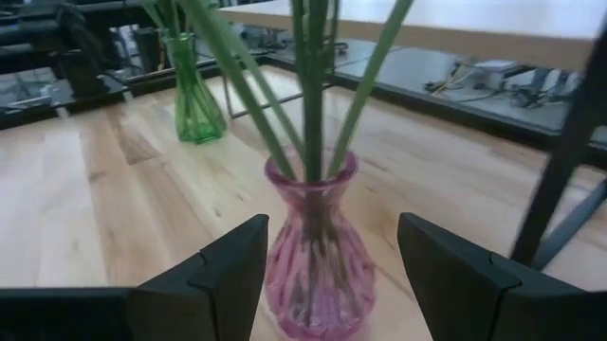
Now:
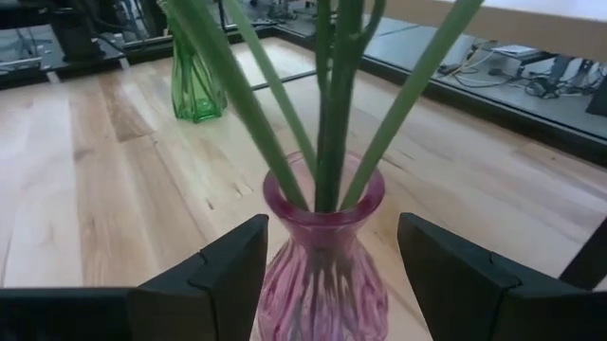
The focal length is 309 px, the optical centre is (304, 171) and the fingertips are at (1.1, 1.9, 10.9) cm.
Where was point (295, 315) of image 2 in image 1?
[296, 279]
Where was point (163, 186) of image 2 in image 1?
[173, 199]
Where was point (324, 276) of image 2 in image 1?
[318, 245]
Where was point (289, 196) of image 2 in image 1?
[285, 172]
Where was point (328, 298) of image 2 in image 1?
[323, 264]
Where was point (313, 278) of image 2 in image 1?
[309, 246]
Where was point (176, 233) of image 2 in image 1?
[189, 238]
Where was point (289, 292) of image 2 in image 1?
[289, 260]
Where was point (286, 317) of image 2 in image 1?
[289, 282]
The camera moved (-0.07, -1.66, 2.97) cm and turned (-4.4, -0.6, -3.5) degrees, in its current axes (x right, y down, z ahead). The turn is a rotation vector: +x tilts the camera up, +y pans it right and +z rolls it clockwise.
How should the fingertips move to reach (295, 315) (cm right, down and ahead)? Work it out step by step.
In image 1: (296, 279)
Lens distortion: small
With the camera's turn undone = (296, 279) rotated by (4.4, 0.6, 3.5) degrees = (294, 252)
Parallax in y = 252 − 315 = -63 px
Pixels from centre = 252 − 171 = 81 px
Depth = (focal length × move down − pixels from centre × move ahead) ÷ parallax = (309 × (-1.66) − 81 × 2.97) ÷ (-63) = (-512.94 − 240.57) ÷ (-63) = -753.51 ÷ (-63) = 12.0 cm
Right of the camera = (x − centre x) × depth ÷ focal length = (295 − 304) × 12.0 ÷ 309 = -0.3 cm
Down from the camera = (y − centre y) × depth ÷ focal length = (315 − 171) × 12.0 ÷ 309 = 5.6 cm
From the fingertips = (right, down, depth) − fingertips = (-0.3, 5.6, 12.0) − (1.1, 1.9, 10.9) = (-1.4, 3.7, 1.1) cm
Between the fingers? no
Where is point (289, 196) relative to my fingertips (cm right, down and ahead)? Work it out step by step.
In image 1: (285, 172)
Lens distortion: small
With the camera's turn undone = (285, 172) rotated by (4.4, 0.6, 3.5) degrees = (289, 147)
Parallax in y = 147 − 196 = -49 px
Pixels from centre = 147 − 171 = -24 px
Depth = (focal length × move down − pixels from centre × move ahead) ÷ parallax = (309 × (-1.66) − (-24) × 2.97) ÷ (-49) = (-512.94 − (-71.28)) ÷ (-49) = -441.66 ÷ (-49) = 9.0 cm
Right of the camera = (x − centre x) × depth ÷ focal length = (289 − 304) × 9.0 ÷ 309 = -0.4 cm
Down from the camera = (y − centre y) × depth ÷ focal length = (196 − 171) × 9.0 ÷ 309 = 0.7 cm
From the fingertips = (right, down, depth) − fingertips = (-0.4, 0.7, 9.0) − (1.1, 1.9, 10.9) = (-1.5, -1.2, -1.9) cm
Between the fingers? maybe
